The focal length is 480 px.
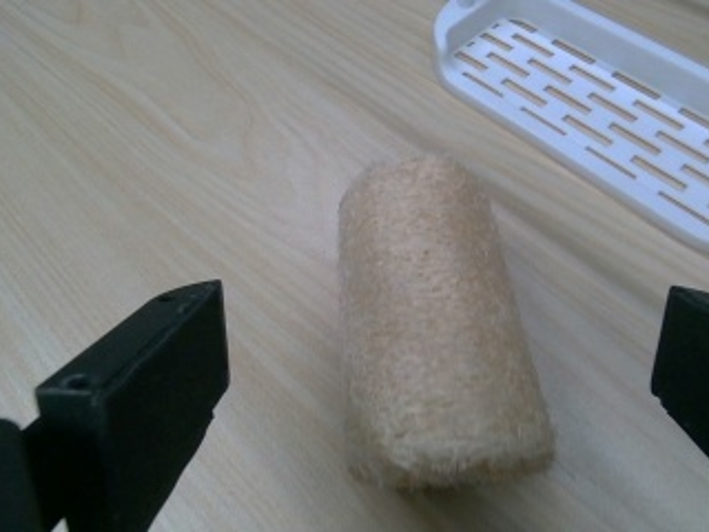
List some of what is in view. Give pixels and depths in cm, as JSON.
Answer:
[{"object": "loofah roll", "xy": [437, 322], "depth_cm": 10.4}]

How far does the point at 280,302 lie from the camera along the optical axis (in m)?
0.165

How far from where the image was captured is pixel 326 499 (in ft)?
0.440

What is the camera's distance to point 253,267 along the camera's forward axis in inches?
6.80

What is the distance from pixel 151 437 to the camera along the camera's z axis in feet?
0.223

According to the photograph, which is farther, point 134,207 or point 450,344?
point 134,207

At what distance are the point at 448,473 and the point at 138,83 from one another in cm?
21.5

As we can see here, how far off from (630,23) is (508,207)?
0.126m

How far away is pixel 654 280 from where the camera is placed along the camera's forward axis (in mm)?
154

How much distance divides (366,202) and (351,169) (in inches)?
2.59

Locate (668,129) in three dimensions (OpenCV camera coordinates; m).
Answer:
(0.125, -0.055, 0.182)

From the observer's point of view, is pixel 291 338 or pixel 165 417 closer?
pixel 165 417

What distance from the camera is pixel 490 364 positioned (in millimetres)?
99

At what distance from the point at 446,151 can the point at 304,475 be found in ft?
0.417

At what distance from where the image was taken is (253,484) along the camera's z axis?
0.138 meters

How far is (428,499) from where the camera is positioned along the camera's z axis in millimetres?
131

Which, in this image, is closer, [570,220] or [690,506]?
[690,506]

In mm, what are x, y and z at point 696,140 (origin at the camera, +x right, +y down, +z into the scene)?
(134, -49, 178)
